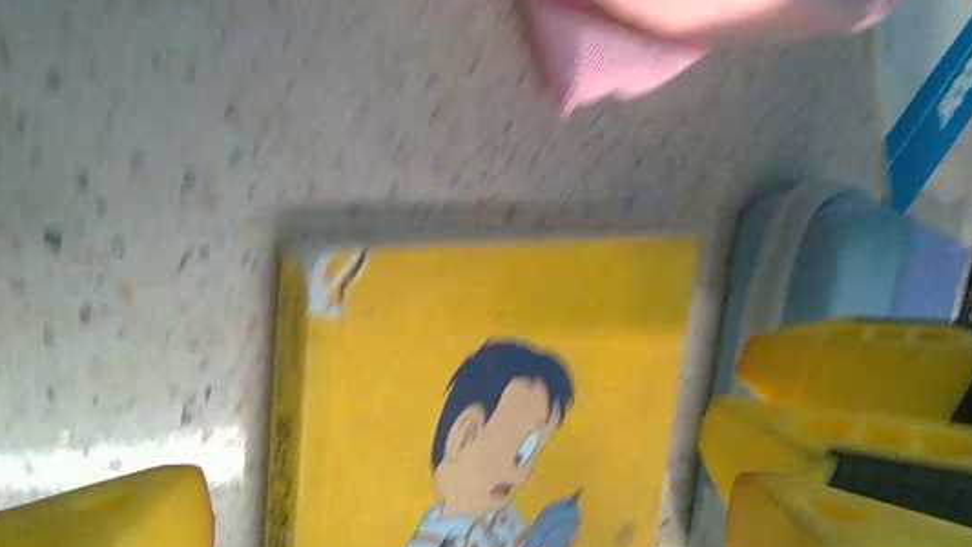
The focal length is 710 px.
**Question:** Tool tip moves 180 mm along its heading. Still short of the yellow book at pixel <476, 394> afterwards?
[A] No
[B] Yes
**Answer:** A

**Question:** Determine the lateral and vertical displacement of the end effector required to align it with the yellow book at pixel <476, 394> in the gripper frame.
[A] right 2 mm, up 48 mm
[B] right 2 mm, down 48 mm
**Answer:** B

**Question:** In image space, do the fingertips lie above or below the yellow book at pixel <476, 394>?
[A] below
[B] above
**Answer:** A

